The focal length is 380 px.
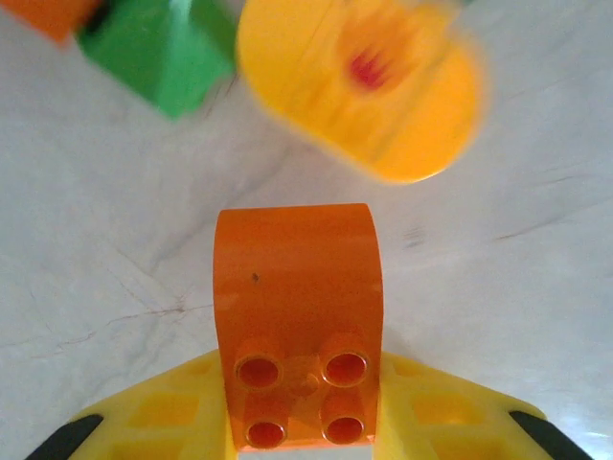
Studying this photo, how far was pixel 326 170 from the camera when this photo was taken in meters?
0.126

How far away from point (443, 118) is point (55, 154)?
0.116 m

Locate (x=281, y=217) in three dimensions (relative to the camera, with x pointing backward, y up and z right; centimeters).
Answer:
(-8.0, 0.3, -0.4)

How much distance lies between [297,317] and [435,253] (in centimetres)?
8.5

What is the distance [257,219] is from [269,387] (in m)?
0.033

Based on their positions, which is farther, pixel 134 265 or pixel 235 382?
pixel 134 265

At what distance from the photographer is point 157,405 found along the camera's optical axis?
0.067 metres

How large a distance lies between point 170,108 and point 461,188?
0.325 feet

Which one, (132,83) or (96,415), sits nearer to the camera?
(96,415)

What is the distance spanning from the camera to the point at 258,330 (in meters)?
0.072

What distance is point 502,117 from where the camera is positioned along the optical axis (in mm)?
126

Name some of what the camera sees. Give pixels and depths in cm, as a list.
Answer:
- orange lego (298, 327): 7.3 cm
- green lego (158, 53): 9.0 cm
- round yellow lego (359, 86): 8.9 cm

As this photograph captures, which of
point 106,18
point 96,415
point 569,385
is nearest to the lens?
point 96,415

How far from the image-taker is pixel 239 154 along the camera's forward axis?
4.83 inches

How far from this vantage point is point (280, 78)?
0.286 feet

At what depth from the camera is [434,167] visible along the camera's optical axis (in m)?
0.097

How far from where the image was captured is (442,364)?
155 millimetres

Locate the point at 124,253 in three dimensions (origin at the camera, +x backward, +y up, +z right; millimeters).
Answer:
(-129, -8, -61)
